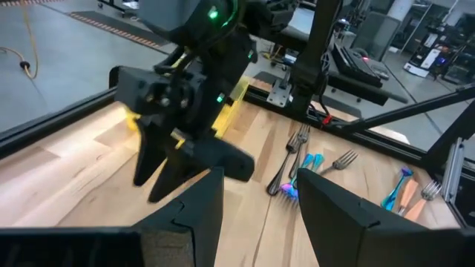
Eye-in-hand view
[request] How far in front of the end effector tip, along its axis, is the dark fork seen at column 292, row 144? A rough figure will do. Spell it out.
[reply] Forty centimetres.
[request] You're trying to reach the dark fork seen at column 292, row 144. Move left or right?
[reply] Right.
